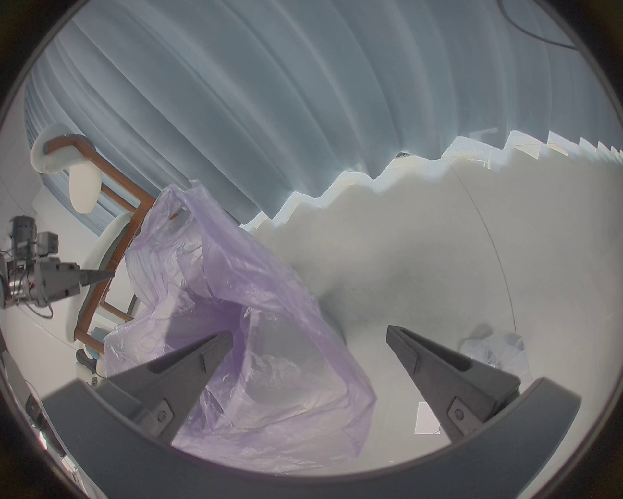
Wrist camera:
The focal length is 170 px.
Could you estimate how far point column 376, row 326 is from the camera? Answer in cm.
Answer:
Its depth is about 27.3 cm.
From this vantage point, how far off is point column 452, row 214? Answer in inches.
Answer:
11.4 in or so.
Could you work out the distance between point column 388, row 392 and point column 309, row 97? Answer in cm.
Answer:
Just about 63.5 cm.
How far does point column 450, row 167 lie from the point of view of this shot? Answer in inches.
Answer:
Looks like 13.2 in.
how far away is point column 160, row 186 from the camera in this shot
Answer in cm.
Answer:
Depth: 55.3 cm.
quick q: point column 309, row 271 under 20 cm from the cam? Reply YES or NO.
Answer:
NO
